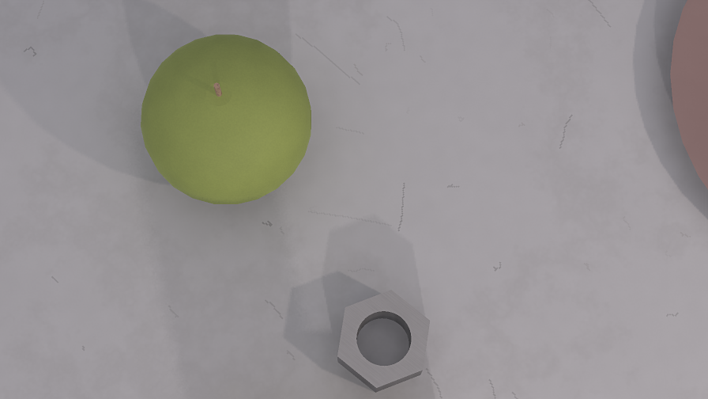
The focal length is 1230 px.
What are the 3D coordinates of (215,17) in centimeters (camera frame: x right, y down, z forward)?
(-6.9, -9.0, 60.7)

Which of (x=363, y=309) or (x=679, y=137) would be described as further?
(x=679, y=137)

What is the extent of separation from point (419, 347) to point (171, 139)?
0.142m

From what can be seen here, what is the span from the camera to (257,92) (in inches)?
20.66

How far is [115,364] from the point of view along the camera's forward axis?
1.849 ft

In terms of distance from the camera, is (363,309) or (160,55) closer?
(363,309)

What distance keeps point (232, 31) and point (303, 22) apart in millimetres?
35

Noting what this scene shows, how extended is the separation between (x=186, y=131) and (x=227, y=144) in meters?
0.018

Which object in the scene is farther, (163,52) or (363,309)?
(163,52)

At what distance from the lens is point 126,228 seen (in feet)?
1.902

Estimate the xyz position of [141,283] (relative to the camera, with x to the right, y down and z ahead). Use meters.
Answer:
(-0.099, 0.039, 0.573)

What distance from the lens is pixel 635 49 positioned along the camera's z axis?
604mm

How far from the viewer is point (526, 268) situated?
1.890ft

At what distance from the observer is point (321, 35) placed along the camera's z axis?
0.605 m

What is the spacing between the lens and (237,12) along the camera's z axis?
608mm

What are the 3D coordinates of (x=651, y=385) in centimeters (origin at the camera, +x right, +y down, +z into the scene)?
(13.6, 8.5, 56.3)

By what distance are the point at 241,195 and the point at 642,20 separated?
0.221 metres

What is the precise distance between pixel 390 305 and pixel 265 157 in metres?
0.088

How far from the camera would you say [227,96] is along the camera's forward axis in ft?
1.712

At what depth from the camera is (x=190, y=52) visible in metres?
0.535
